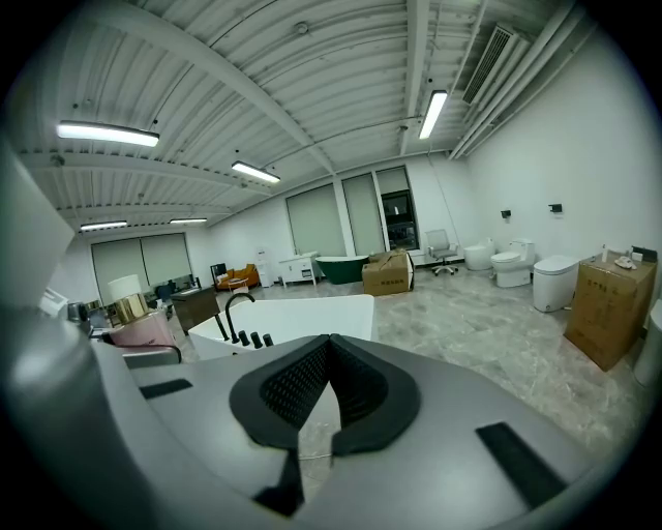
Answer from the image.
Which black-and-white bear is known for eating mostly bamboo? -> The giant panda
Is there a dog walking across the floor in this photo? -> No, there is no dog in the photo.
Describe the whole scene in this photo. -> A wide fisheye view shows a large room with white walls, a ribbed white ceiling and bright strip lights. Bathroom fixtures such as bathtubs and toilets stand around the room along with cardboard boxes and an office chair. The dark-padded jaws of a grey gripper fill the foreground.
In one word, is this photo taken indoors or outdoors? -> Indoors
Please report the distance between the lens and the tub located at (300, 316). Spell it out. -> Five feet.
